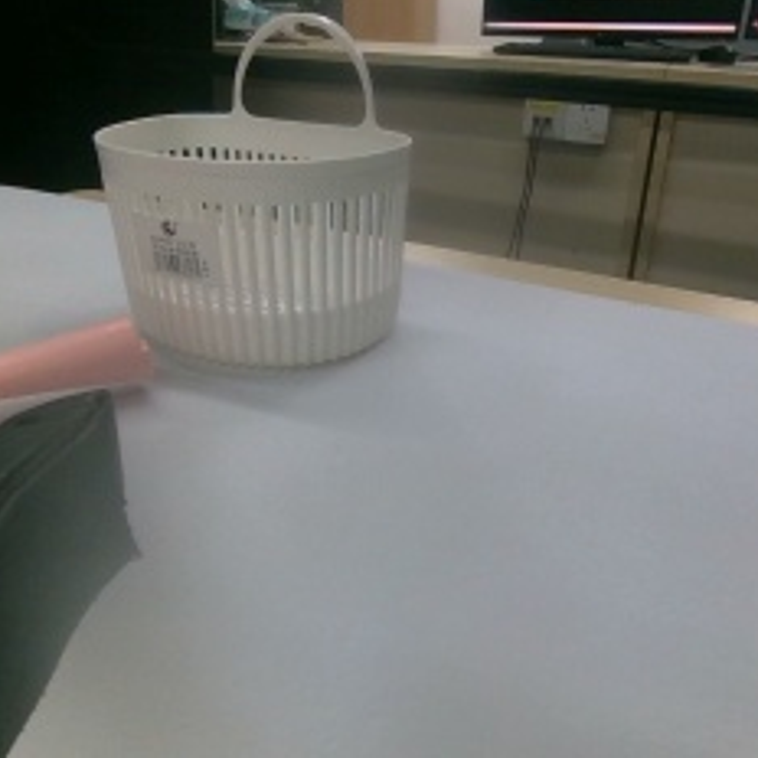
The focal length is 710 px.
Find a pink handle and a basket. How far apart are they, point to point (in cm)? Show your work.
Pink handle: pixel (96, 357), depth ≈ 29.7 cm
Basket: pixel (256, 200), depth ≈ 30.3 cm
Offset across the image ≈ 9.4 cm
Depth offset = 30.3 - 29.7 = 0.6 cm
Total distance = sqrt(offset across the image^2 + depth offset^2) = sqrt(9.4^2 + 0.6^2) = 9.4 cm
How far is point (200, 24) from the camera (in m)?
1.358
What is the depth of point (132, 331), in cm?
30.4
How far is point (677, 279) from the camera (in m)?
1.513
